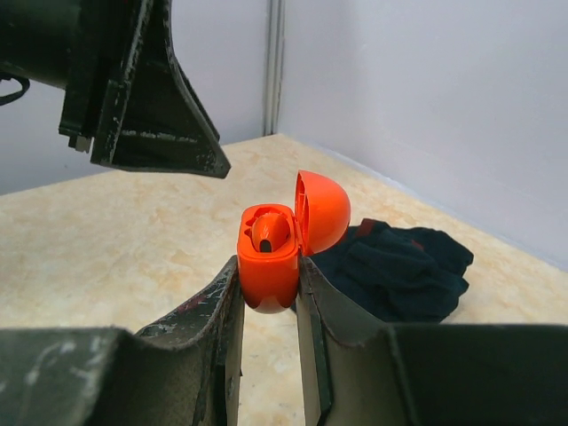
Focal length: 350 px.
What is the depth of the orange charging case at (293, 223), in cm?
11.8
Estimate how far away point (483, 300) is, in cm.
46.9
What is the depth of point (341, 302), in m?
0.10
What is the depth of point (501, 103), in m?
0.55
